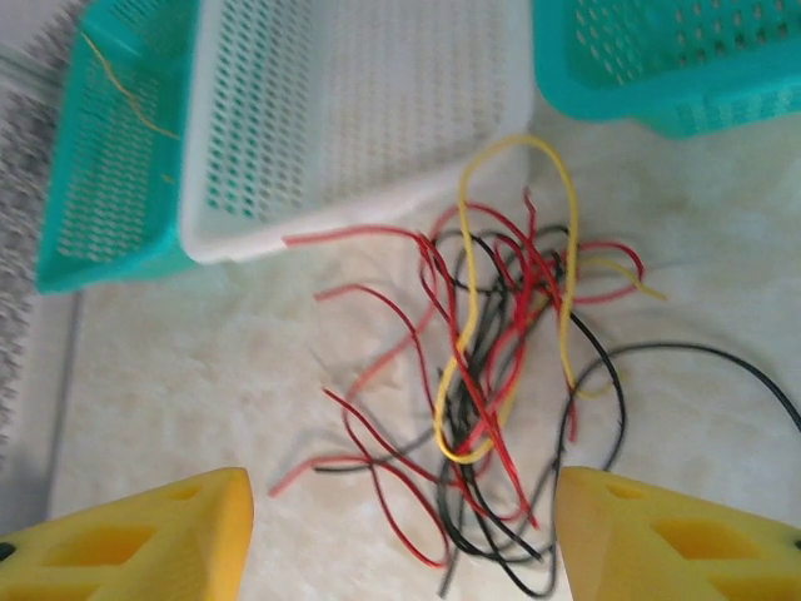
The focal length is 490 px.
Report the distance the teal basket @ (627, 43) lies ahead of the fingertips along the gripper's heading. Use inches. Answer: About 9.1 in
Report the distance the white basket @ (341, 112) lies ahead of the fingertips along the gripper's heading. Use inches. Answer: About 15.3 in
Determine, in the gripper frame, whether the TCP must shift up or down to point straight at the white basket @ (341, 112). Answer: Up
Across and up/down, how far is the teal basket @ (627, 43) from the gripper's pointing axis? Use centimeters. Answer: Right: 12.3 cm and up: 8.6 cm
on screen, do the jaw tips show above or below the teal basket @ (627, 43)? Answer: Below
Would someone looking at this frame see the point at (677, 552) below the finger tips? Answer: Yes
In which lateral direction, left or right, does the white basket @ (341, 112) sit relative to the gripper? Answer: Left
